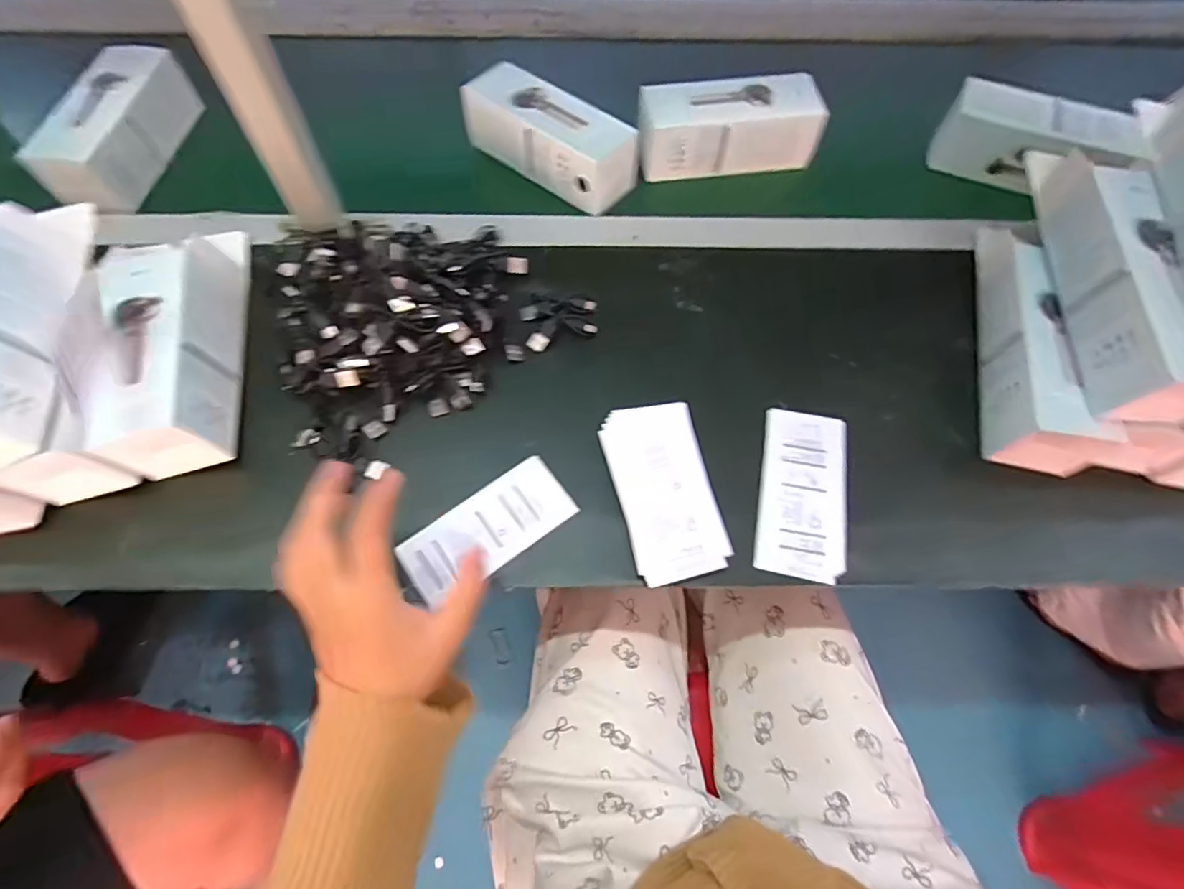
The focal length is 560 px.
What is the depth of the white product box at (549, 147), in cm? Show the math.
Edges: (459, 88), (636, 185)
Physical span ≈ 19.2 cm
Apparent span = sqrt((636 - 459)^2 + (185 - 88)^2) = 202 px
Depth = focal length * physical span / apparent span = 560 * 19.2 / 202 = 53.2 cm
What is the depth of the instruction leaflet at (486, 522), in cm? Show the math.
Edges: (410, 582), (559, 482)
Physical span ≈ 12.8 cm
Apparent span = sqrt((559 - 410)^2 + (582 - 482)^2) = 179 px
Depth = focal length * physical span / apparent span = 560 * 12.8 / 179 = 40.0 cm
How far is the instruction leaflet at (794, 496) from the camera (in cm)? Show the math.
Edges: (809, 413), (798, 579)
Physical span ≈ 12.3 cm
Apparent span = sqrt((809 - 798)^2 + (579 - 413)^2) = 166 px
Depth = focal length * physical span / apparent span = 560 * 12.3 / 166 = 41.5 cm
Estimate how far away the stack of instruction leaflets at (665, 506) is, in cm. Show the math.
Edges: (639, 407), (689, 579)
Physical span ≈ 13.0 cm
Apparent span = sqrt((689 - 639)^2 + (579 - 407)^2) = 179 px
Depth = focal length * physical span / apparent span = 560 * 13.0 / 179 = 40.7 cm
